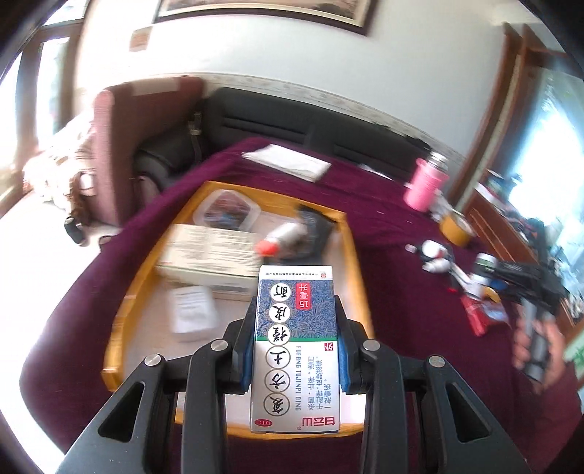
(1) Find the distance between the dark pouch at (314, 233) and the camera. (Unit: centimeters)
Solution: 30 centimeters
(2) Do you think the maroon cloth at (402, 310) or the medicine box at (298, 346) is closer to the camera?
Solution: the medicine box
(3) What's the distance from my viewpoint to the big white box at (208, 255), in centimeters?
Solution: 22 centimeters
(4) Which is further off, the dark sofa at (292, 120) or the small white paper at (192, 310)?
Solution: the dark sofa
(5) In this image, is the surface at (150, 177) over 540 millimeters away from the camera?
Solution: yes
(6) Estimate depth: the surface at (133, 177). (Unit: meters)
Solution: 1.04 meters
